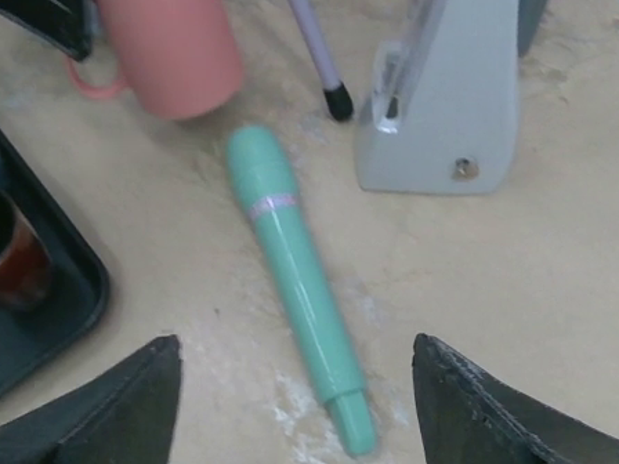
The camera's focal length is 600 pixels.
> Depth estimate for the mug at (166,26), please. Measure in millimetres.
381 mm
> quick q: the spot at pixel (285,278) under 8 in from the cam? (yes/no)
no
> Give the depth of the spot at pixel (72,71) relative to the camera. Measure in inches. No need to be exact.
20 in
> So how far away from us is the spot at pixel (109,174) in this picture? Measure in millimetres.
469 mm
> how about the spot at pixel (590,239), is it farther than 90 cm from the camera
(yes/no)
no
